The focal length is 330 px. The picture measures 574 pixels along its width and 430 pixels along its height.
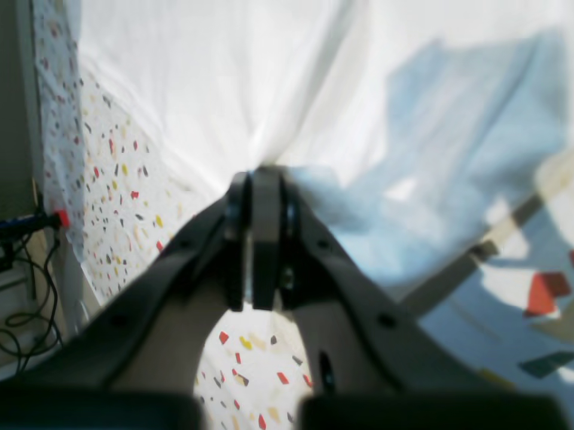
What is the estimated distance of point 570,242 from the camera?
0.320 ft

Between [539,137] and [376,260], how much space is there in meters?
0.068

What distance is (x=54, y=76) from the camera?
0.378 meters

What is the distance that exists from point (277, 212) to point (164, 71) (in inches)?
6.74

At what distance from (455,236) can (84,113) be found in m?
0.374

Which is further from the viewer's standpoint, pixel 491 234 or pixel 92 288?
pixel 92 288

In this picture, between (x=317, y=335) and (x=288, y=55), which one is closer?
(x=317, y=335)

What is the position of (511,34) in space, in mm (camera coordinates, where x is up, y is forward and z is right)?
(50, 95, 62)

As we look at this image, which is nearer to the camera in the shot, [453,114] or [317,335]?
[317,335]

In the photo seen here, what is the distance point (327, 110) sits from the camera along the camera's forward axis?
139mm

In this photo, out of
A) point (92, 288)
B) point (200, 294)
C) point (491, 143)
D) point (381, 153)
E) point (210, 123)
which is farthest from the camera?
point (92, 288)

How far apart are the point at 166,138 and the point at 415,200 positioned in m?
0.179

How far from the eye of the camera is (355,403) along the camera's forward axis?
4.1 cm

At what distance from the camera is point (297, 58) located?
14.2 centimetres

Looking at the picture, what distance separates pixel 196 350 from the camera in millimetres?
87

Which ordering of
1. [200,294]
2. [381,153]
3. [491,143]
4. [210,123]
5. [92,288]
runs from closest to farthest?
[200,294] < [491,143] < [381,153] < [210,123] < [92,288]

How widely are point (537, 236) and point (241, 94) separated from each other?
5.44 inches

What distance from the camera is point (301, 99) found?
5.71 inches

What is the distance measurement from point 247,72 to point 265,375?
0.188m

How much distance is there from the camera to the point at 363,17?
0.394 feet

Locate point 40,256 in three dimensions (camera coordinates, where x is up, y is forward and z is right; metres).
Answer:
(-0.103, 0.749, -0.609)

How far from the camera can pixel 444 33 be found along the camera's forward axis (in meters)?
0.105

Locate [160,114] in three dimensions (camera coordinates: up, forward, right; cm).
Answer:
(7.3, 22.9, -9.2)
